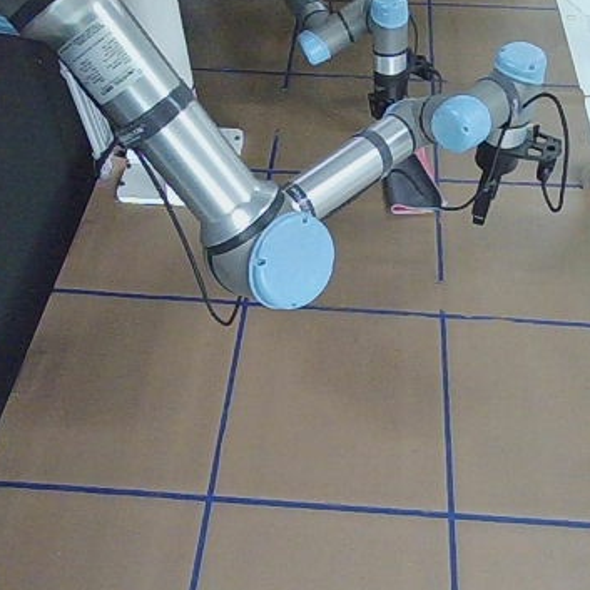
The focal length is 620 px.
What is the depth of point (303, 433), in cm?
108.7
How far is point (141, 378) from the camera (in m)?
1.156
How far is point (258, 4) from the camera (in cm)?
193.4
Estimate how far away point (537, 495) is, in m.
1.029
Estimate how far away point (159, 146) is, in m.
0.651
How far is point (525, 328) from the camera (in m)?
1.222
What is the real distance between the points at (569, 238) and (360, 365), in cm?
57.4
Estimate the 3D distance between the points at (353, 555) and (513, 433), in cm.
35.7
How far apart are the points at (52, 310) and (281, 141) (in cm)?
68.9
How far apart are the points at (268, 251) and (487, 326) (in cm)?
65.9
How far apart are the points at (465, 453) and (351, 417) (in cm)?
20.7
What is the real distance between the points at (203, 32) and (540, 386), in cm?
142.8
